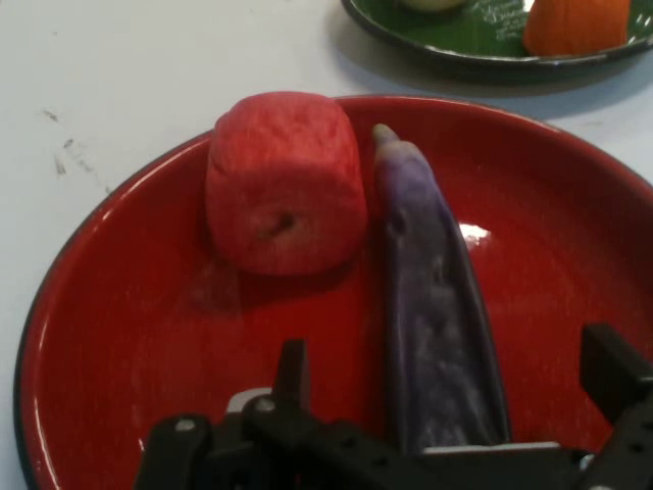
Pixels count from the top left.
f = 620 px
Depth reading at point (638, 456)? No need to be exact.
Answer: 10 cm
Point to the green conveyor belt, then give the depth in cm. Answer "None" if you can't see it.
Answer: None
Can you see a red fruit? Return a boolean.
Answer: True
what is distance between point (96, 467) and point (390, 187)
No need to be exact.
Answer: 15 cm
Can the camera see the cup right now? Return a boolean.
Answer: False
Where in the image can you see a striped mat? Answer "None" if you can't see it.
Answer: None
